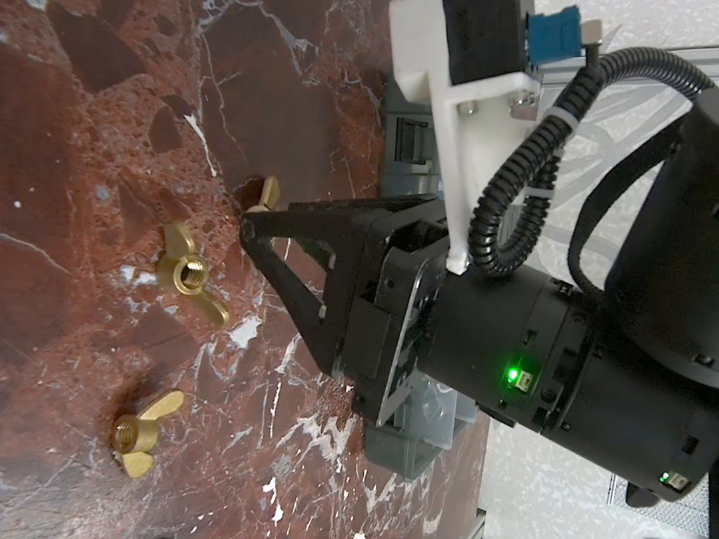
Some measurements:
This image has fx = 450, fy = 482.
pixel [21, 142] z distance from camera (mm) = 164
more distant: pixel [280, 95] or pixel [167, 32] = pixel [280, 95]
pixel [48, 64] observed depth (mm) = 168
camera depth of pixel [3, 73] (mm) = 159
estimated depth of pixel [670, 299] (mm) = 113
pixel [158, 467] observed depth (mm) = 215
